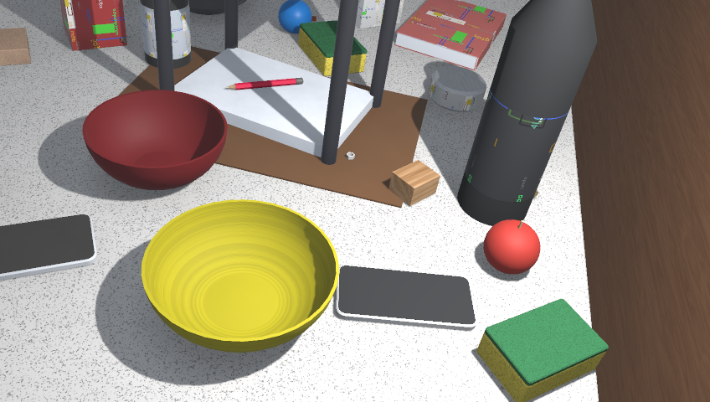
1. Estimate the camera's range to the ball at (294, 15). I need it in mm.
~1035 mm
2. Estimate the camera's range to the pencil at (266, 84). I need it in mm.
~885 mm
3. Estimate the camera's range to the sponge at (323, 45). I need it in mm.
~972 mm
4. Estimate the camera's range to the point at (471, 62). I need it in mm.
~1056 mm
